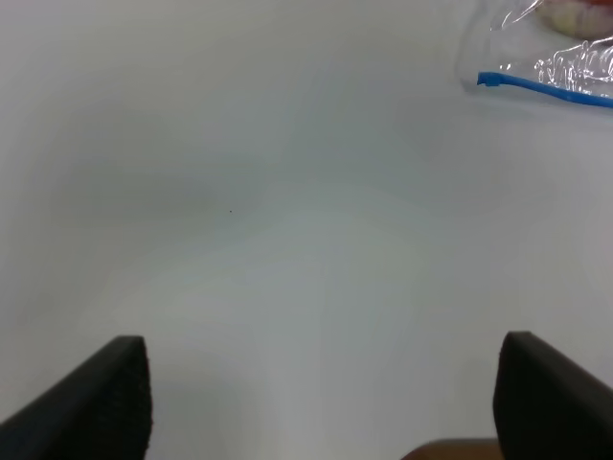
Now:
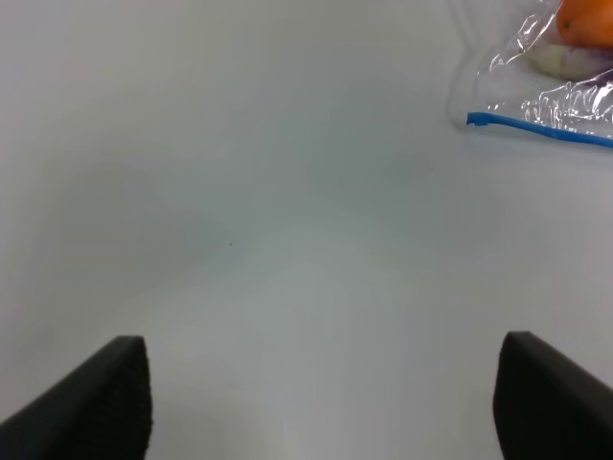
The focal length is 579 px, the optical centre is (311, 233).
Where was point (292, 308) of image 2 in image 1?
[292, 279]
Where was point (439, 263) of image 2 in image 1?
[444, 232]
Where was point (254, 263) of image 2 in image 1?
[253, 232]
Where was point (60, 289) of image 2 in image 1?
[53, 259]
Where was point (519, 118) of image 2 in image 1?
[532, 79]
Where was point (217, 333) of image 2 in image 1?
[216, 305]
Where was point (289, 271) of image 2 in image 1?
[289, 241]
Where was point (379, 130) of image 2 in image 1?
[384, 92]
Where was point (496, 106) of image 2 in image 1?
[508, 66]
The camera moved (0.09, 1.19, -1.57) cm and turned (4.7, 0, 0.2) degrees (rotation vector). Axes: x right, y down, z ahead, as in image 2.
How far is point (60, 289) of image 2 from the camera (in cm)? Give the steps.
Same point in image 1: (53, 259)
Lens distortion: small
With the camera's turn undone = (53, 259) rotated by (-4.7, 0, -0.2) degrees = (51, 308)
Shift in y = 308 − 289 = 19 px
Pixels from centre = 308 − 233 = 75 px
Depth = (focal length × move down − pixels from centre × move ahead) ÷ shift = (579 × 1.19 − 75 × (-1.57)) ÷ 19 = (689.01 − (-117.75)) ÷ 19 = 806.76 ÷ 19 = 42.5 cm
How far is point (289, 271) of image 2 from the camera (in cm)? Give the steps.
Same point in image 1: (289, 241)
Lens distortion: small
With the camera's turn undone = (289, 241) rotated by (-4.7, 0, -0.2) degrees = (289, 289)
Shift in y = 289 − 271 = 18 px
Pixels from centre = 289 − 233 = 56 px
Depth = (focal length × move down − pixels from centre × move ahead) ÷ shift = (579 × 1.19 − 56 × (-1.57)) ÷ 18 = (689.01 − (-87.92)) ÷ 18 = 776.93 ÷ 18 = 43.2 cm
